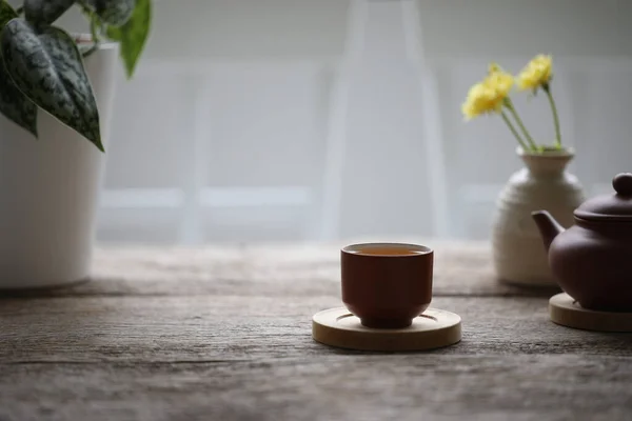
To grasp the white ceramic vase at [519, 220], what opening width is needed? It measures about 6.1 centimetres.
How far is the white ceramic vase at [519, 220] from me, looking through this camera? Maybe 112.9 centimetres.
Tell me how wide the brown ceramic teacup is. About 5.7 centimetres across.
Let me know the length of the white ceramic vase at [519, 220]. 11.1 centimetres or so.
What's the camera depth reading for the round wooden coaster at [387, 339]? About 90.9 centimetres from the camera.
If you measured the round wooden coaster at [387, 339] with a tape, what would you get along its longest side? That's around 9.6 centimetres.
